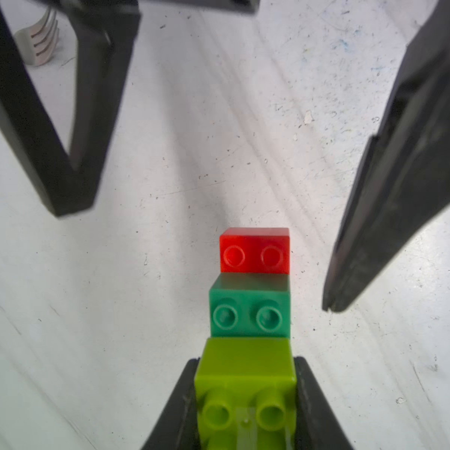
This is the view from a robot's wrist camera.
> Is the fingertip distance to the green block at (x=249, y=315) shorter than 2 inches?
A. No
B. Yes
B.
